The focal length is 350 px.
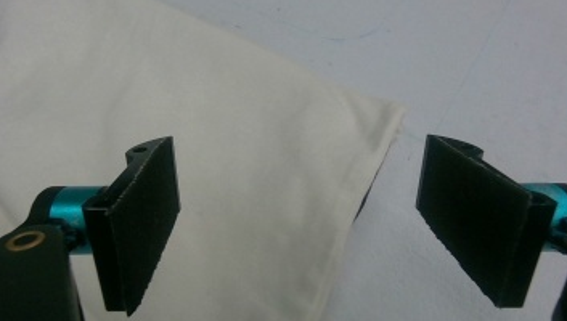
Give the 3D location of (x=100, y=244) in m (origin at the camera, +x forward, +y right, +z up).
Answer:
(0.069, -0.038, -0.017)

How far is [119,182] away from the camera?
0.260 ft

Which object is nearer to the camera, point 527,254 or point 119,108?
point 527,254

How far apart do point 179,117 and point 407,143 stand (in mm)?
135

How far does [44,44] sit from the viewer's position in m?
0.243

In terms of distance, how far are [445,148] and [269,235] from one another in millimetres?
95

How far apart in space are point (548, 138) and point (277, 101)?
0.161m

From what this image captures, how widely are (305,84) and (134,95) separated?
0.110 m

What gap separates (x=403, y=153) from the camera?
0.663ft

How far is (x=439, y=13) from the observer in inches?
11.17

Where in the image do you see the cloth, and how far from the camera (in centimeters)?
(122, 113), 20.5 centimeters

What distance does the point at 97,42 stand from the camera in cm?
24.5

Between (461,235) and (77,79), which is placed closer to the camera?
(461,235)

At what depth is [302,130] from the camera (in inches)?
8.19

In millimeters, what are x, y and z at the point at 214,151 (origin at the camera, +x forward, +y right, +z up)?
(194, -39, 5)

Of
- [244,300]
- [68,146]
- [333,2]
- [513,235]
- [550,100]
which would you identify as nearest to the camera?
[513,235]

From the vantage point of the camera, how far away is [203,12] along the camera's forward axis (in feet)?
0.891

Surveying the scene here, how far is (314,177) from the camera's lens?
19.0 cm
